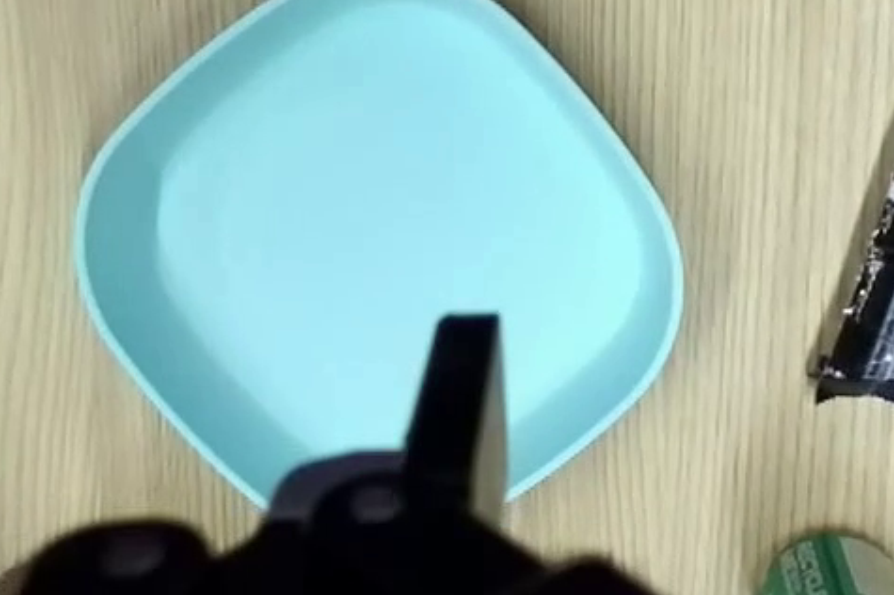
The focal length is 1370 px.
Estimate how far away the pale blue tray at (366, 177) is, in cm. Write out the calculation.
Actual size ~ 18.4 cm
Edge pixels: (175, 424), (582, 94)
Size in the image = sqrt((582 - 175)**2 + (424 - 94)**2) = 524 px
Distance from the camera = focal length * actual size / size in the image = 1370 * 18.4 / 524 = 48.1 cm
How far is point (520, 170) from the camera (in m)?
0.486
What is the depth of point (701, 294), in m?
0.499
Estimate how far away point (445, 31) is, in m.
0.475
